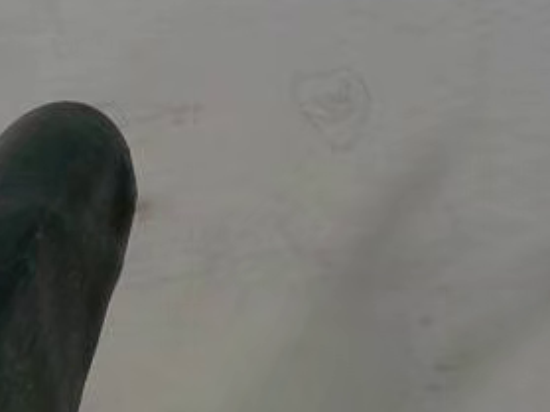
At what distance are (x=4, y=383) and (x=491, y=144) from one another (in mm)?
276

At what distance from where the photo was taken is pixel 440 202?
342mm

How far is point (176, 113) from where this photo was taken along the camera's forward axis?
1.066 feet

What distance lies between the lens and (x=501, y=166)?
1.069 ft

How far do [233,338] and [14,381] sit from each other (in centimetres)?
35.4

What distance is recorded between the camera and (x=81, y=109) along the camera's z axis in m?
0.101

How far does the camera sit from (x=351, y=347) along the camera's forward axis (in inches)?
16.38

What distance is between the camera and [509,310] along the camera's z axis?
15.13 inches

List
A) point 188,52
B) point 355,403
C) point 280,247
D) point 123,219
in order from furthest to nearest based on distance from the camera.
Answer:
point 355,403, point 280,247, point 188,52, point 123,219

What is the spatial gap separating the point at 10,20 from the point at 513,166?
0.206 meters

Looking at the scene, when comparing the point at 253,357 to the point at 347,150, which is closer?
the point at 347,150

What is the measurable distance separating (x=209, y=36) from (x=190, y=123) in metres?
0.043

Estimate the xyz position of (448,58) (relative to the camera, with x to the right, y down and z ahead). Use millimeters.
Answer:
(64, -55, 293)

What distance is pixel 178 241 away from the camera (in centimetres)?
37.6

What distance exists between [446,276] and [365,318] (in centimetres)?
4.9

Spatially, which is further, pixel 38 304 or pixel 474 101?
pixel 474 101

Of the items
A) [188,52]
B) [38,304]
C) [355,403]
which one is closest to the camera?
[38,304]

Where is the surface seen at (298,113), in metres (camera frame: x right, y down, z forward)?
(0.009, -0.037, 0.319)

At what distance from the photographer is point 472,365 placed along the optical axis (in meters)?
0.417

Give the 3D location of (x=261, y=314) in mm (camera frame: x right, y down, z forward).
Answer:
(-7, 53, 406)

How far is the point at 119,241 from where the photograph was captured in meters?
0.102

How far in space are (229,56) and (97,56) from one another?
5.1cm

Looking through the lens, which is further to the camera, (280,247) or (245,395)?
(245,395)
